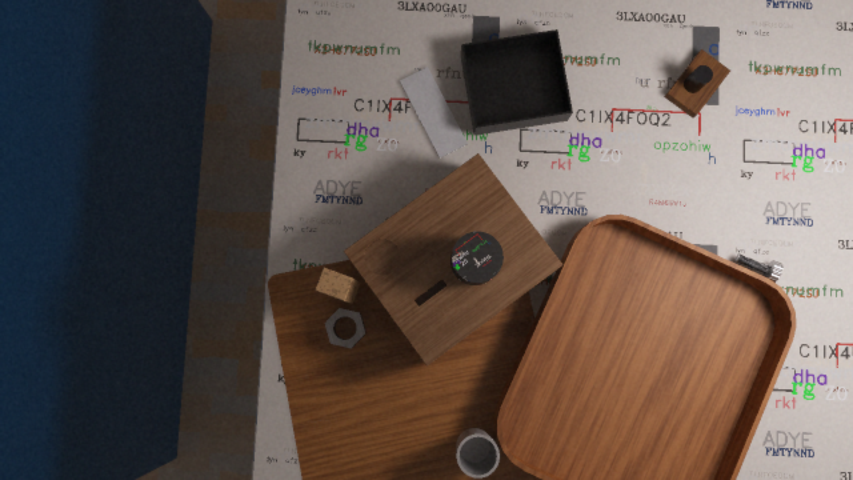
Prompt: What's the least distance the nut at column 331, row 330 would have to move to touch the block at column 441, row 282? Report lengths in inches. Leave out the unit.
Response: 1.0

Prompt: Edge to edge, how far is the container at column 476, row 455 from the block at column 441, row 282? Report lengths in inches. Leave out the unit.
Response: 3.1

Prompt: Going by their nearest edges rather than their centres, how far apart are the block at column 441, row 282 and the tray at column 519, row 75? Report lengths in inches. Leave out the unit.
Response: 1.4

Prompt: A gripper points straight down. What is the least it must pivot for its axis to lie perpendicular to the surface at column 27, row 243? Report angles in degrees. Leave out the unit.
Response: 90

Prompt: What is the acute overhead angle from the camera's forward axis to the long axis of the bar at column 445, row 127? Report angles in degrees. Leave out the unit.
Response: 26

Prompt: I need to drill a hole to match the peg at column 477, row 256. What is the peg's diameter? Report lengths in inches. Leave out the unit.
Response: 1.9

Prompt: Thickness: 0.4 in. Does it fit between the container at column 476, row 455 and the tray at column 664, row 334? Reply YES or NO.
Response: NO

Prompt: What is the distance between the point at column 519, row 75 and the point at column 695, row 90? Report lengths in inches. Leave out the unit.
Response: 7.5

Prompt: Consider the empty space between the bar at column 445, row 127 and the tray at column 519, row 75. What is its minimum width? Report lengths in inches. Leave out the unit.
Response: 0.4

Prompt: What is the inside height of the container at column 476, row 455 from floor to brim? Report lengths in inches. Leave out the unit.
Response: 2.5

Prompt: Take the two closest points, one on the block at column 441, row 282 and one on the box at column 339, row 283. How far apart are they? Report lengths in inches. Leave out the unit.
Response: 0.3

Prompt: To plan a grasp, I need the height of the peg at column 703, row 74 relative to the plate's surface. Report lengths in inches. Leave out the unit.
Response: 1.4

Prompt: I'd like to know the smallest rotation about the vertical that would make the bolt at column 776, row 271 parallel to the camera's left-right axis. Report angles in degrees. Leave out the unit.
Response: 22

